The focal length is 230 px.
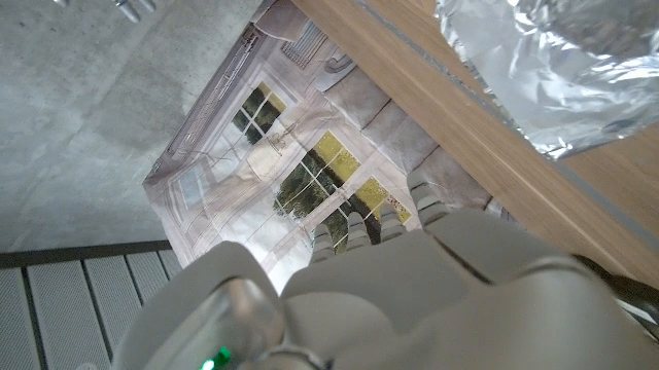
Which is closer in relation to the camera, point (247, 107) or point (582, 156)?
point (582, 156)

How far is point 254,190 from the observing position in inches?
29.99

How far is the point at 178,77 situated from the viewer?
96.0cm

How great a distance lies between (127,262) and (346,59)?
5.378 feet

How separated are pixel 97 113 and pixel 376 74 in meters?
1.045

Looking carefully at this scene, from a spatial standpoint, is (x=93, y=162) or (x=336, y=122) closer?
(x=336, y=122)

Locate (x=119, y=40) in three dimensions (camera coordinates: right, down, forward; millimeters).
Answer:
(-687, -465, 770)

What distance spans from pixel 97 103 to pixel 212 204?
1.900 ft

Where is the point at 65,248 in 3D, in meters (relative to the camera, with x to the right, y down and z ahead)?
(-1.380, 0.281, 1.220)

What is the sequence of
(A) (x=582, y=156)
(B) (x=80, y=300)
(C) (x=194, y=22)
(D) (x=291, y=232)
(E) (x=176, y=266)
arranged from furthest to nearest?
(E) (x=176, y=266) → (B) (x=80, y=300) → (C) (x=194, y=22) → (D) (x=291, y=232) → (A) (x=582, y=156)

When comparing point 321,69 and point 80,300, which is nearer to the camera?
point 321,69

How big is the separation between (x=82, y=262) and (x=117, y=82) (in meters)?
0.986

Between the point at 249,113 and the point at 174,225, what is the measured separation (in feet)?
1.554

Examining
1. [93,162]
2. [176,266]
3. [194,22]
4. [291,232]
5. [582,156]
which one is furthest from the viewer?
[176,266]

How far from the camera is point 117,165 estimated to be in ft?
3.534

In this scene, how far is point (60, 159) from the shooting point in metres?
0.913

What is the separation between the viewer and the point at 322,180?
687 millimetres

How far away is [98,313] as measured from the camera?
114.9 centimetres

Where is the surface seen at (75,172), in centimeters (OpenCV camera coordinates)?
(-106.5, -7.4, 98.0)

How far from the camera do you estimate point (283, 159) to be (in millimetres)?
754

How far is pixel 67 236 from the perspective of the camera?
117.9 centimetres

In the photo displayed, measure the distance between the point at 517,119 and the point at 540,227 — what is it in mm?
396

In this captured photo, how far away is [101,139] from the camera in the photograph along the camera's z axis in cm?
95.3
